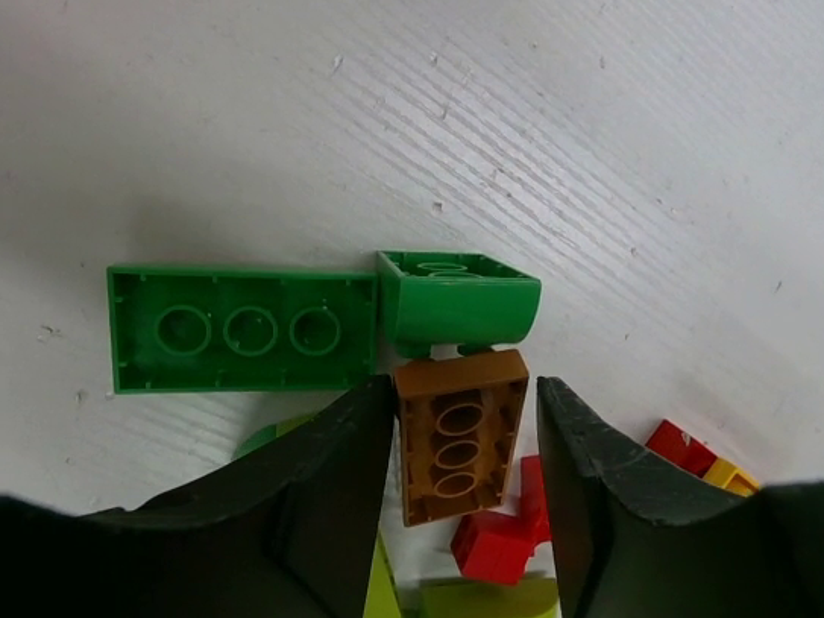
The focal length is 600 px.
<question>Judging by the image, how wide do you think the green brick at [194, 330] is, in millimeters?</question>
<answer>31</answer>
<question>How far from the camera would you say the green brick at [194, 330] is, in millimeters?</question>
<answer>149</answer>
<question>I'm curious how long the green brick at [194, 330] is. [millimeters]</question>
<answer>62</answer>
